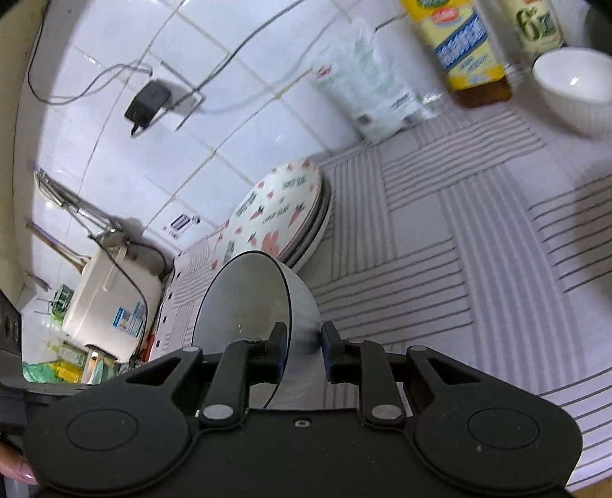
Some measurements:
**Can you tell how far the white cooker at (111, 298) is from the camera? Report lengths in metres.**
0.526 m

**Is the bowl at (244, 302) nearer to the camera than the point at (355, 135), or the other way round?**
the bowl at (244, 302)

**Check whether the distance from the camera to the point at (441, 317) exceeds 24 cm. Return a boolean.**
false

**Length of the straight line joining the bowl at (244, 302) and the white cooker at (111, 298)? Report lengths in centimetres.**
51.0 cm

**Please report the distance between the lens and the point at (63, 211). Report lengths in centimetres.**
56.2 cm

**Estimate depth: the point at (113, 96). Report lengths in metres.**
0.333 m

